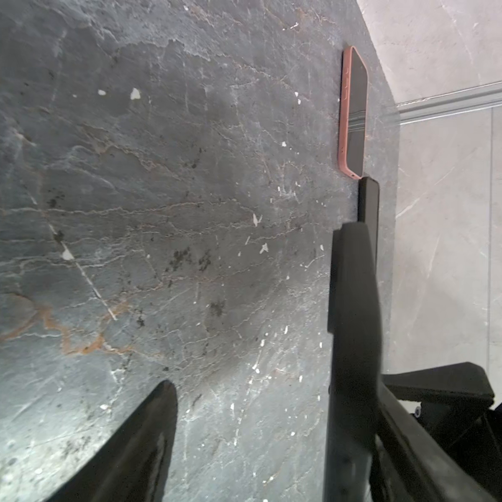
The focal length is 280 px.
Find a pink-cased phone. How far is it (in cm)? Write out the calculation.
Pixel: (352, 113)
Edge pixels: (350, 176), (355, 49)
Size in the image = √((355 - 350)² + (176 - 49)²) = 127 px
Physical size ≈ 15.6 cm
Distance = focal length · physical size / size in the image = 280 · 15.6 / 127 = 34.4 cm
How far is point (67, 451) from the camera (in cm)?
11.8
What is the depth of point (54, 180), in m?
0.11
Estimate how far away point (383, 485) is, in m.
0.08
